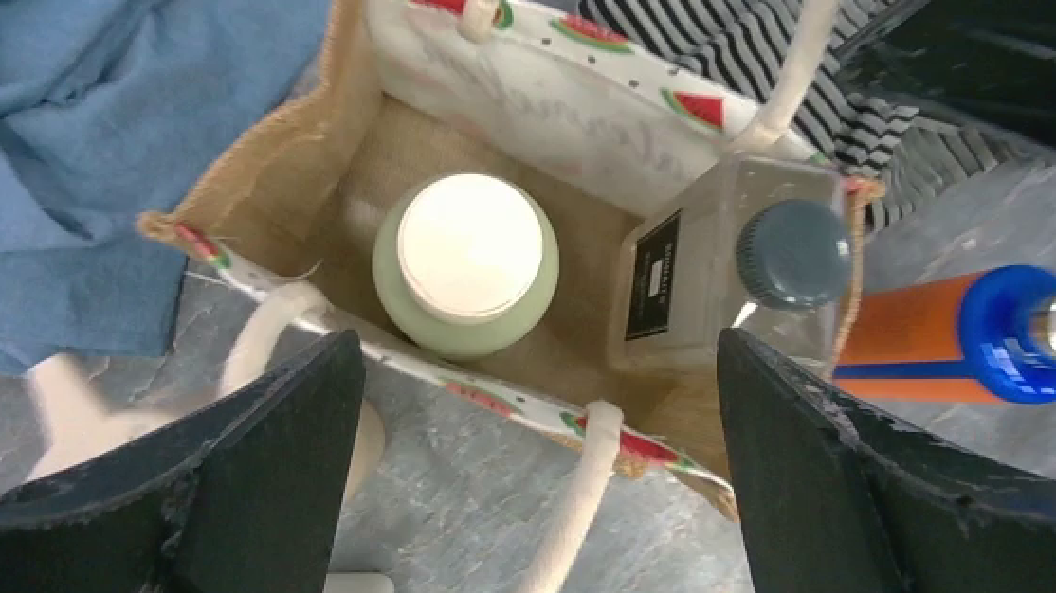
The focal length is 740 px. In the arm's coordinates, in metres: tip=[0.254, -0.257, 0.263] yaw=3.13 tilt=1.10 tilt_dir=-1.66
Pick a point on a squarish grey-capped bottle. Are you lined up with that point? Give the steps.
Squarish grey-capped bottle: pixel (727, 294)
Going straight down, the gripper lands at: (495, 373)
Offset right in the image ~ 0.072 m
Offset up in the image ~ 0.023 m
Image right, in the arm's axes = (cos(yaw), sin(yaw)) = (cos(3.13), sin(3.13)) = (-1.000, 0.012)
Image up, in the arm's axes = (-sin(yaw), cos(yaw)) = (-0.012, -1.000)
Move = offset right * image right + offset up * image up = 0.072 * (-1.000, 0.012) + 0.023 * (-0.012, -1.000) = (-0.072, -0.022) m
New position = tip + move = (0.254, -0.257) + (-0.072, -0.022) = (0.182, -0.279) m
Length of the move = sqrt((-0.072)**2 + (-0.022)**2) = 0.075 m
Lined up (within 0.02 m)? 0.075 >= 0.02, so no
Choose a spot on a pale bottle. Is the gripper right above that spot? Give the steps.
Pale bottle: pixel (465, 262)
Going straight down, the gripper lands at: (495, 373)
Offset right in the image ~ -0.012 m
Offset up in the image ~ 0.034 m
Image right, in the arm's axes = (cos(yaw), sin(yaw)) = (cos(3.13), sin(3.13)) = (-1.000, 0.012)
Image up, in the arm's axes = (-sin(yaw), cos(yaw)) = (-0.012, -1.000)
Move = offset right * image right + offset up * image up = -0.012 * (-1.000, 0.012) + 0.034 * (-0.012, -1.000) = (0.012, -0.034) m
New position = tip + move = (0.254, -0.257) + (0.012, -0.034) = (0.266, -0.291) m
Length of the move = sqrt(0.012**2 + (-0.034)**2) = 0.036 m
Lined up (within 0.02 m)? 0.036 >= 0.02, so no
